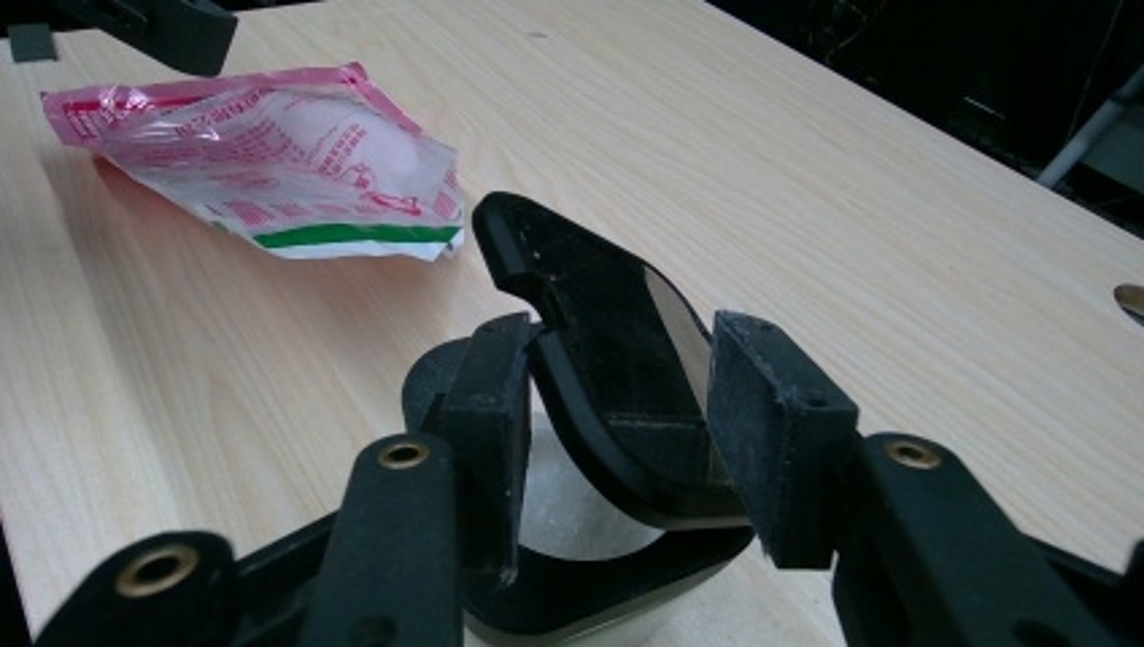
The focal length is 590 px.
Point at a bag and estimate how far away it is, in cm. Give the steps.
Pixel: (271, 155)
Opposite edges: (97, 156), (453, 162)
Span in pixels = √((453 − 97)² + (162 − 156)²) = 356 px
True span ≈ 15.7 cm
Distance from the camera = focal length × true span / span in pixels = 590 × 15.7 / 356 = 26.0 cm
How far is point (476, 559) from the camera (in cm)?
7.6
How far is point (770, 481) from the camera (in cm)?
7.8
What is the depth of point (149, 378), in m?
0.22
